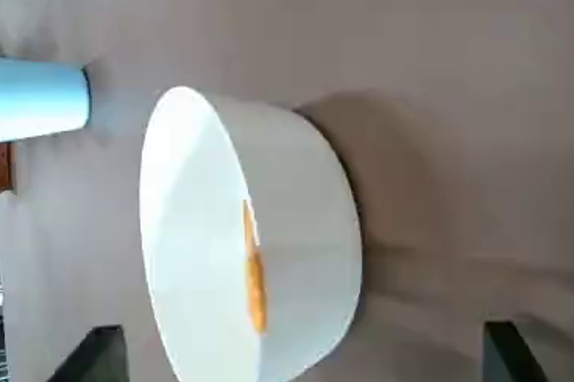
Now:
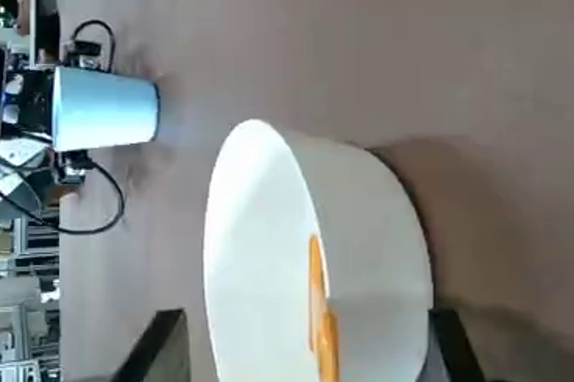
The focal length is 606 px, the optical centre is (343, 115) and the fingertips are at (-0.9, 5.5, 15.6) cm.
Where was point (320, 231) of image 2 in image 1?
[250, 195]
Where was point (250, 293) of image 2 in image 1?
[188, 265]
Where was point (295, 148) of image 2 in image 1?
[222, 113]
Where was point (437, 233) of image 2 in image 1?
[362, 185]
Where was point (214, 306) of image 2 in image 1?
[155, 282]
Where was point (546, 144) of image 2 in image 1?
[454, 89]
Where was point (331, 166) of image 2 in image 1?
[258, 128]
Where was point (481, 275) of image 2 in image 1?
[403, 219]
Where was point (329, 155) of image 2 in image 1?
[257, 117]
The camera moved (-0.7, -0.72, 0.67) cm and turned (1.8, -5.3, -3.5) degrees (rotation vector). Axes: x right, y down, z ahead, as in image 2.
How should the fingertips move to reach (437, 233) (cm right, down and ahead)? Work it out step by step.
Same point in image 1: (362, 185)
Lens distortion: small
With the camera's turn undone = (362, 185) rotated by (-1.8, 5.3, 3.5) degrees = (414, 208)
Parallax in y = 208 - 233 = -25 px
Pixels from centre = 208 - 115 = 93 px
Depth = (focal length · move down - pixels from centre · move ahead) / parallax = (606 · (-0.72) - 93 · 0.67) / (-25) = (-436.32 - 62.31) / (-25) = -498.63 / (-25) = 19.9 cm
Right of the camera = (x - centre x) · depth / focal length = (437 - 343) · 19.9 / 606 = 3.1 cm
Down from the camera = (y - centre y) · depth / focal length = (233 - 115) · 19.9 / 606 = 3.9 cm
Offset = (right, down, depth) - fingertips = (3.1, 3.9, 19.9) - (-0.9, 5.5, 15.6) = (4.0, -1.6, 4.3) cm
Between the fingers? no
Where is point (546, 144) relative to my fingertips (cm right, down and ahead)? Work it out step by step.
Same point in image 1: (454, 89)
Lens distortion: small
With the camera's turn undone = (454, 89) rotated by (-1.8, 5.3, 3.5) degrees = (514, 116)
Parallax in x = 514 - 546 = -32 px
Pixels from centre = 514 - 343 = 171 px
Depth = (focal length · move right - pixels from centre · move ahead) / parallax = (606 · (-0.7) - 171 · 0.67) / (-32) = (-424.2 - 114.57) / (-32) = -538.77 / (-32) = 16.8 cm
Right of the camera = (x - centre x) · depth / focal length = (546 - 343) · 16.8 / 606 = 5.6 cm
Down from the camera = (y - centre y) · depth / focal length = (144 - 115) · 16.8 / 606 = 0.8 cm
Offset = (right, down, depth) - fingertips = (5.6, 0.8, 16.8) - (-0.9, 5.5, 15.6) = (6.5, -4.7, 1.2) cm
Between the fingers? no
